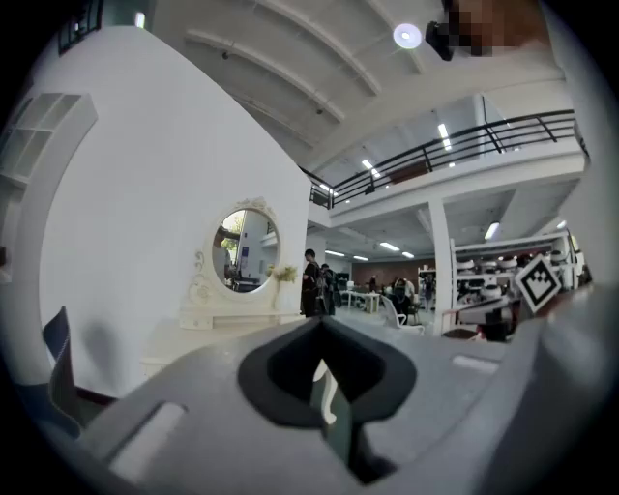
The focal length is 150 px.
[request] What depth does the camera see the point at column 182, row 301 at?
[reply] approximately 0.70 metres
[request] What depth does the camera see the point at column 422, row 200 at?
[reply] approximately 2.34 metres
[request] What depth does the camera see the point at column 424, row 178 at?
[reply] approximately 2.26 metres
